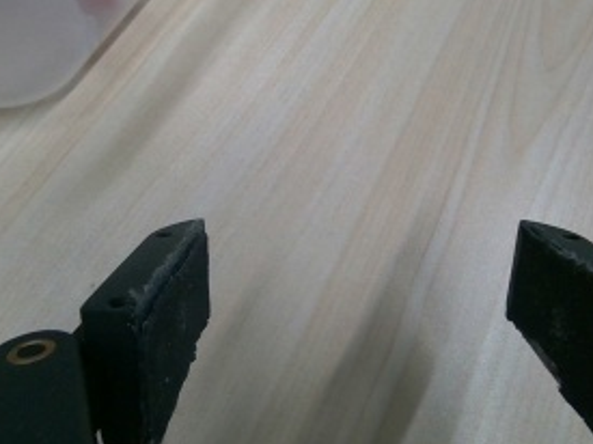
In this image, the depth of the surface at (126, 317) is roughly 6.6 cm.
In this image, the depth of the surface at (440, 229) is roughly 13.9 cm.
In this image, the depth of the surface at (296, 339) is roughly 12.5 cm.
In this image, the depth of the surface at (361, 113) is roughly 15.1 cm.
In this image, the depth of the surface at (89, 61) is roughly 14.9 cm.
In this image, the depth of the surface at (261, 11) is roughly 16.3 cm.
